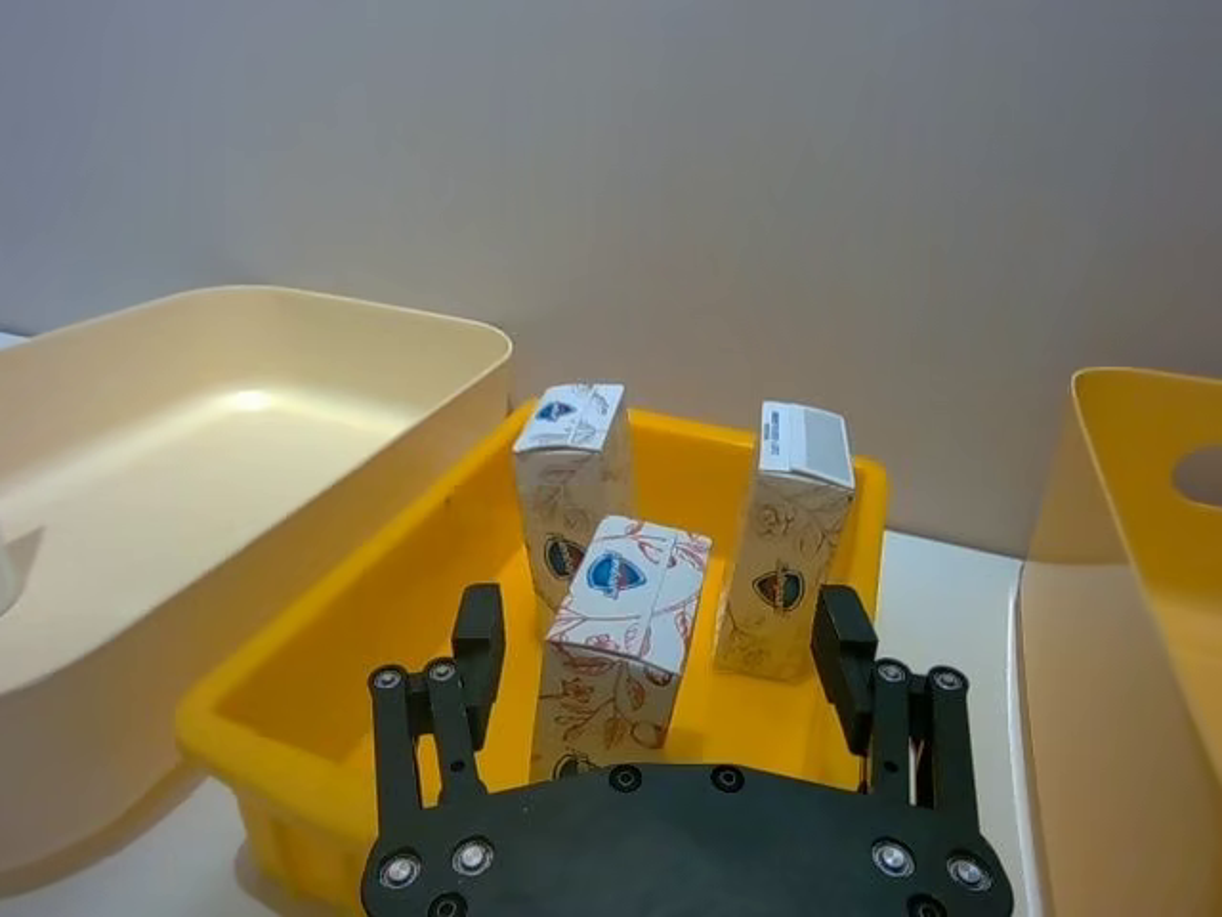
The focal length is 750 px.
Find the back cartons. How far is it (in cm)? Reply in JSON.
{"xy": [787, 537], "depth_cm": 27.8}
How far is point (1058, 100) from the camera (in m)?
0.315
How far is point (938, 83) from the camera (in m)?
0.327
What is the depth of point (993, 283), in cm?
35.5
